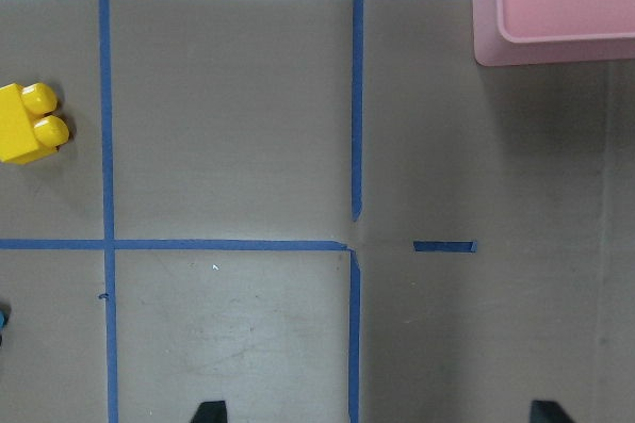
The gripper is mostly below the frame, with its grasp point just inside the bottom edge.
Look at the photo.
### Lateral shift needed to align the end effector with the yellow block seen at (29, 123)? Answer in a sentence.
The left/right gap between the gripper fingers and the yellow block seen at (29, 123) measures 299 mm left.

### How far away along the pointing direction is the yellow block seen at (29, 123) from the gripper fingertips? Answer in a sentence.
Looking down the gripper's axis, the fingertips are behind the yellow block seen at (29, 123) by 298 mm.

